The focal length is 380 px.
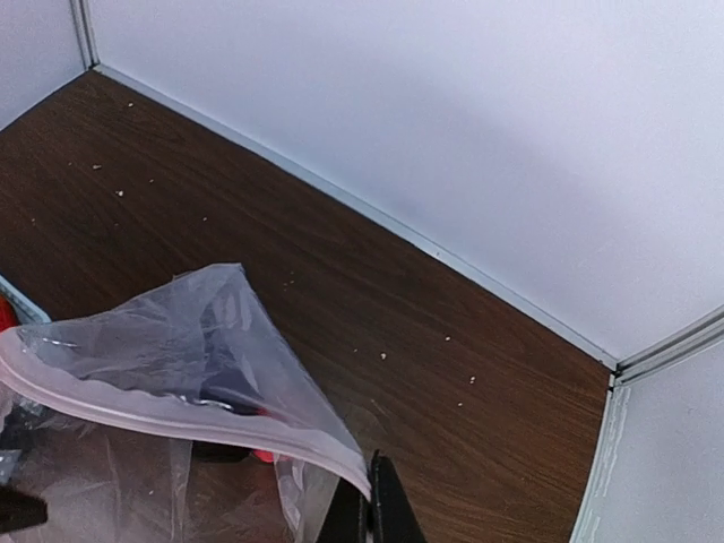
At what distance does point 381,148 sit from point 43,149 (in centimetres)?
54.7

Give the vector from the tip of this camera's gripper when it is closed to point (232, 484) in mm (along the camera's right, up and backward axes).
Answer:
(-131, -152, -220)

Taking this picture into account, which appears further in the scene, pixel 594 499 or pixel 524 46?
pixel 594 499

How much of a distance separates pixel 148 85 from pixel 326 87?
0.392 m

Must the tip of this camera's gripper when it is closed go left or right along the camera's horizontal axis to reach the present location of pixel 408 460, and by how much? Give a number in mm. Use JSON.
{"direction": "right", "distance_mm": 42}

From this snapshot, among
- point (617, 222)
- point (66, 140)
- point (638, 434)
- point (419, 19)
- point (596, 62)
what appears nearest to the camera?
point (596, 62)

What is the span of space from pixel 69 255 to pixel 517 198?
0.556 meters

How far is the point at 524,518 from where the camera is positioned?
355 millimetres

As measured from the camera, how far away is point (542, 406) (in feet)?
1.433

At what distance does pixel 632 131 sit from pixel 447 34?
0.208 meters

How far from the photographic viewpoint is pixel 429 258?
512 millimetres

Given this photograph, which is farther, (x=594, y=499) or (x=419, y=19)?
(x=594, y=499)

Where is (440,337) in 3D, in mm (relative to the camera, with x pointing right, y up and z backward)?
(88, -83, -455)

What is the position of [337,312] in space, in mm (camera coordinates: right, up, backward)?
(-34, -50, -440)

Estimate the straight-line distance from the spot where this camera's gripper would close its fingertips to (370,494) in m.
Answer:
0.019

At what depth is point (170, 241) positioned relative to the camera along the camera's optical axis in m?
0.431

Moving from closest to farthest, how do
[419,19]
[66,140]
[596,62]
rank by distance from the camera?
[596,62] < [419,19] < [66,140]

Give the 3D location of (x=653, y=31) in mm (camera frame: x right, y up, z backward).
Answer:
(249, 208, -224)

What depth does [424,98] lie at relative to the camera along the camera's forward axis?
15.35 inches

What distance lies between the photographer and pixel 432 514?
343mm

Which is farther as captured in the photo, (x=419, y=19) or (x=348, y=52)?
(x=348, y=52)

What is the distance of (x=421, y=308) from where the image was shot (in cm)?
46.9

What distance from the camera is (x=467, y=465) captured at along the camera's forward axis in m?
0.378

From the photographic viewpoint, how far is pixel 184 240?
0.438 meters

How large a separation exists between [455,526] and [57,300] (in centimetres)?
52.0

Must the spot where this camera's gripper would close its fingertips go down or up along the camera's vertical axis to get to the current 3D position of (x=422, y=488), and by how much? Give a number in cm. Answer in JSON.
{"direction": "down", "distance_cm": 17.5}

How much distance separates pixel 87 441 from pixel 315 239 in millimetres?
363
